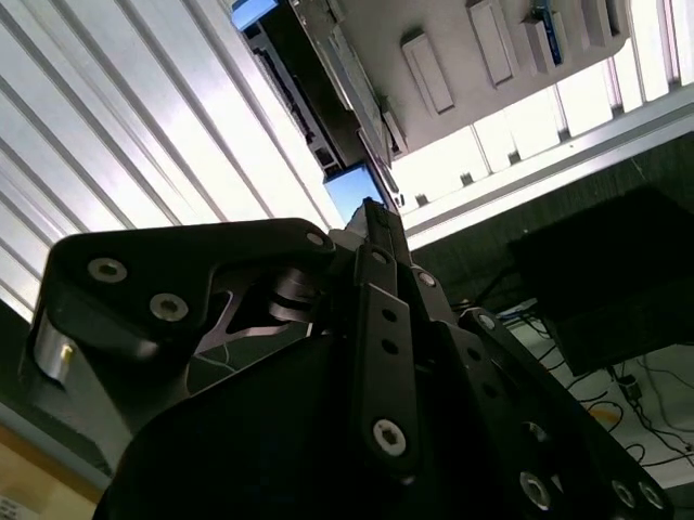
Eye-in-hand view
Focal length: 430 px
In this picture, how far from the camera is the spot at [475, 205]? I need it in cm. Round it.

36 cm

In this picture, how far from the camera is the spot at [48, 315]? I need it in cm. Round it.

7 cm

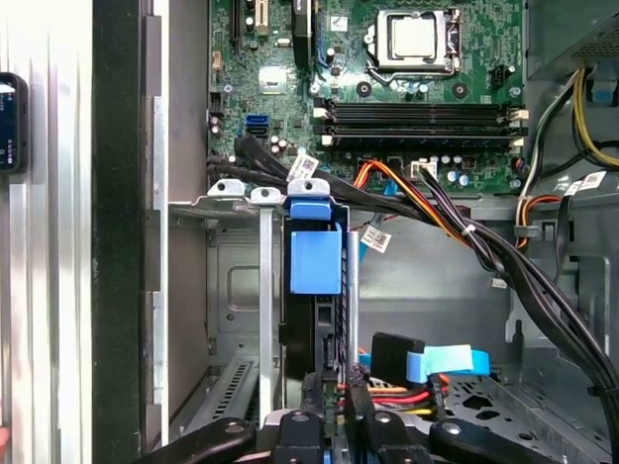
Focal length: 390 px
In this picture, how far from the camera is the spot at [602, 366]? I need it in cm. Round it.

19 cm

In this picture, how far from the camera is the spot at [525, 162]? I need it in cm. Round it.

30 cm

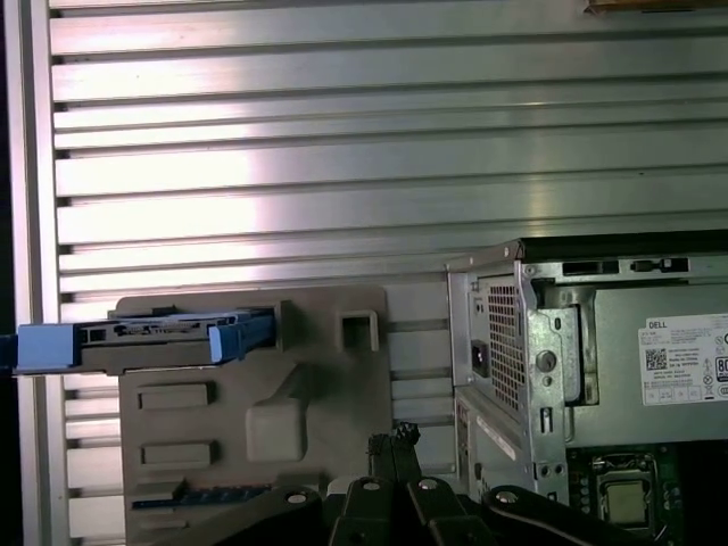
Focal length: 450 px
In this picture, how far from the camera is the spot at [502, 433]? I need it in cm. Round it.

25 cm

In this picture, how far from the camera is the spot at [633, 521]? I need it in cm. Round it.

35 cm

